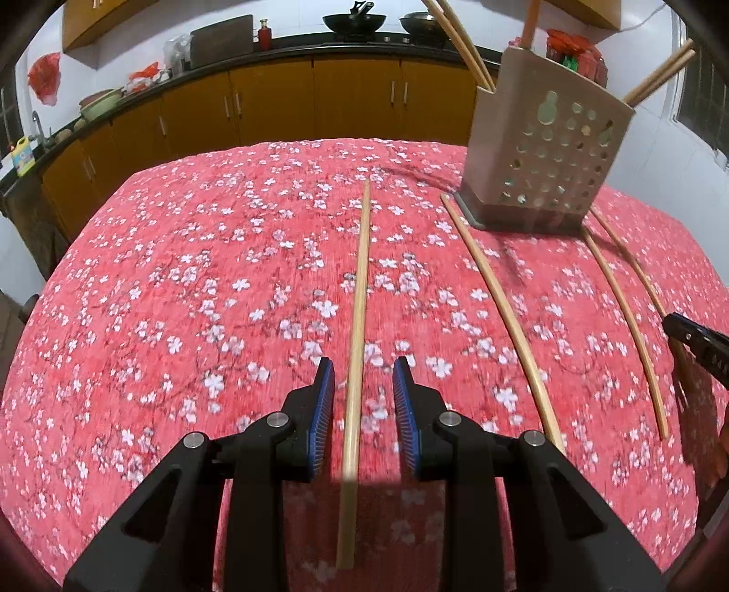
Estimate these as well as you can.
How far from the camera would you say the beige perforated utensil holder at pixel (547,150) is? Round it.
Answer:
15 centimeters
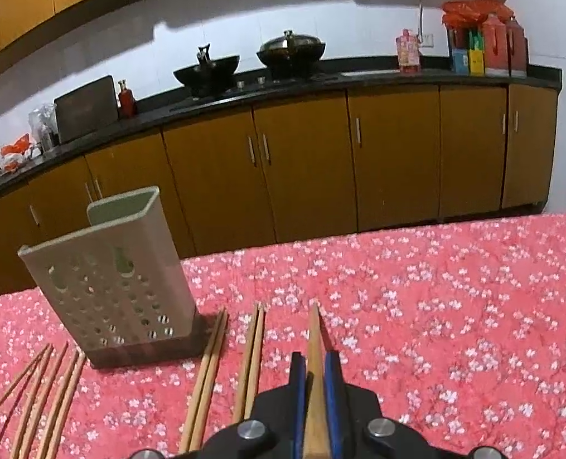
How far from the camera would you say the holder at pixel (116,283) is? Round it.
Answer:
26 centimeters
